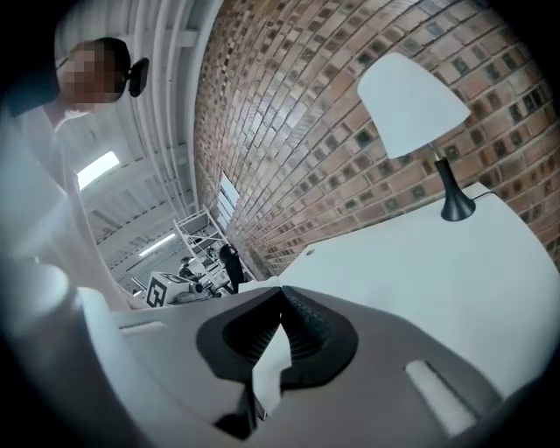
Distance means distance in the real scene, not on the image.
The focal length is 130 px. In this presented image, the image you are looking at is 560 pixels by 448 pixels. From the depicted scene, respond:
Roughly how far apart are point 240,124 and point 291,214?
639mm

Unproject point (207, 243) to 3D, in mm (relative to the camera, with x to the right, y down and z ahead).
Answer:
(-1338, 393, 2232)

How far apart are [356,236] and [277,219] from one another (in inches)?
20.88

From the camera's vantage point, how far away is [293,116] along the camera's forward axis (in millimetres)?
456

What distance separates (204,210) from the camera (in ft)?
7.38

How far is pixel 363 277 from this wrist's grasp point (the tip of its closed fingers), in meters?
0.28

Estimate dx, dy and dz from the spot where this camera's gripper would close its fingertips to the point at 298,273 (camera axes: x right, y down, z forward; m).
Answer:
(0.084, 0.162, 0.425)

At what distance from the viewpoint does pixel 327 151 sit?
0.45 meters

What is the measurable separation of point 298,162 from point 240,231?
3.988ft

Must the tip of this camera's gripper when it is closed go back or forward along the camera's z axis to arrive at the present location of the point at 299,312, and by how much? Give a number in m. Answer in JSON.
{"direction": "back", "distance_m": 0.029}

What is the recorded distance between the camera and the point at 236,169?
3.086ft

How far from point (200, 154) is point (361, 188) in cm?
167.3

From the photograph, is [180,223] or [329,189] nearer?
[329,189]

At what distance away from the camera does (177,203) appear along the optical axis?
2.65 metres

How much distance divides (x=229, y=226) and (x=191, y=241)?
0.87m

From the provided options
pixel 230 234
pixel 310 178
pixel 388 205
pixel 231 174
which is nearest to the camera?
pixel 388 205

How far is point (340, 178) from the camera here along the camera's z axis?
469mm

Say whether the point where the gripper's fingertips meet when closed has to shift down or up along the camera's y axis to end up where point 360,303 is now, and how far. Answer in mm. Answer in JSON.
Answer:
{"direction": "down", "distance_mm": 110}

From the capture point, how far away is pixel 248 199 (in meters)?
1.05

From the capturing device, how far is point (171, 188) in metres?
2.11

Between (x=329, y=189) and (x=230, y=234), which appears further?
(x=230, y=234)

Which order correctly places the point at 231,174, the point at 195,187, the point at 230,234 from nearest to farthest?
the point at 231,174 < the point at 230,234 < the point at 195,187

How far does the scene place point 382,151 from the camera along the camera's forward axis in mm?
321

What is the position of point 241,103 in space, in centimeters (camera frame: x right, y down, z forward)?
(-22.4, -67.4, 58.2)

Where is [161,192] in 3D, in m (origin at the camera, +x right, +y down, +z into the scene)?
(-2.710, -0.691, 2.361)

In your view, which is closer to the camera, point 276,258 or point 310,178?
point 310,178

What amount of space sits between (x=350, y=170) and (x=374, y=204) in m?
0.15
